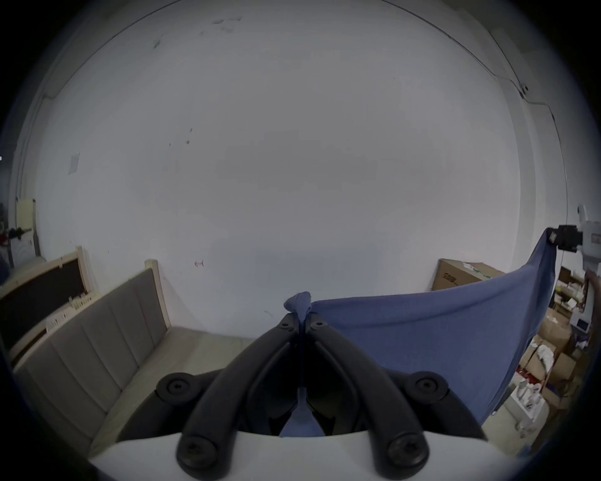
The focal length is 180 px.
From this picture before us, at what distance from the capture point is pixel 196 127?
591 mm

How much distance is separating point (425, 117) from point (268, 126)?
0.81 meters

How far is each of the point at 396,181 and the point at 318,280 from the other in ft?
1.87

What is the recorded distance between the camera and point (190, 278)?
73.0 cm

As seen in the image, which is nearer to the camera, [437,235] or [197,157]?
[197,157]

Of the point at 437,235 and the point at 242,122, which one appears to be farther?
the point at 437,235

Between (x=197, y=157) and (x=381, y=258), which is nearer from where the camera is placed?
(x=197, y=157)

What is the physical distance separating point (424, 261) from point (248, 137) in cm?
103.8

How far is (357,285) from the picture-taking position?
2.589ft

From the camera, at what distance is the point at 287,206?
697 millimetres

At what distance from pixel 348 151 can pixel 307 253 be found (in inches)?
18.36

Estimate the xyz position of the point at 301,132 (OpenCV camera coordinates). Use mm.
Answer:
(5, -442, 638)

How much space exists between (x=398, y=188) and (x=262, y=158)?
0.61 metres

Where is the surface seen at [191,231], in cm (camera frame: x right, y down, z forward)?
(-47.8, -4.3, 68.8)

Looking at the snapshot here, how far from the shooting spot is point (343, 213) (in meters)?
0.72

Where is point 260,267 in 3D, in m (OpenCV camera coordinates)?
(-0.170, 0.113, 0.742)

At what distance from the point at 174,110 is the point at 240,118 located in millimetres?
371

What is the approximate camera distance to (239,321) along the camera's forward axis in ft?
2.59

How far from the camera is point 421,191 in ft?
2.34

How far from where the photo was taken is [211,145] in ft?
2.03

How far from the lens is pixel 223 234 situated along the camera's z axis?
0.70 metres
